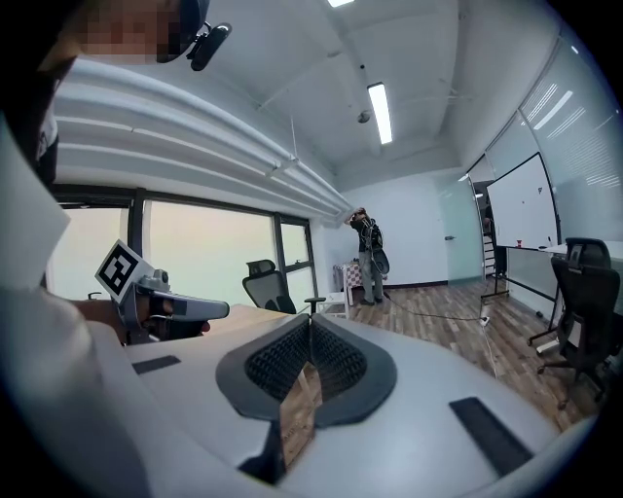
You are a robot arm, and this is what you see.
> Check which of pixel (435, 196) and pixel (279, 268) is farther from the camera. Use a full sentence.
Of pixel (435, 196) and pixel (279, 268), the more remote from the camera is pixel (435, 196).
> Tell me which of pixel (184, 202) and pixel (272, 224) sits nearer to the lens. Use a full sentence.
Of pixel (272, 224) and pixel (184, 202), the one nearer the lens is pixel (184, 202).
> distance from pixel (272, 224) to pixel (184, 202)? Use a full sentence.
The vector from pixel (272, 224) to pixel (184, 202) has a length of 1.31 metres.
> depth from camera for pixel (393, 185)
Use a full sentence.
In this image, the depth of pixel (393, 185) is roughly 3.08 metres.
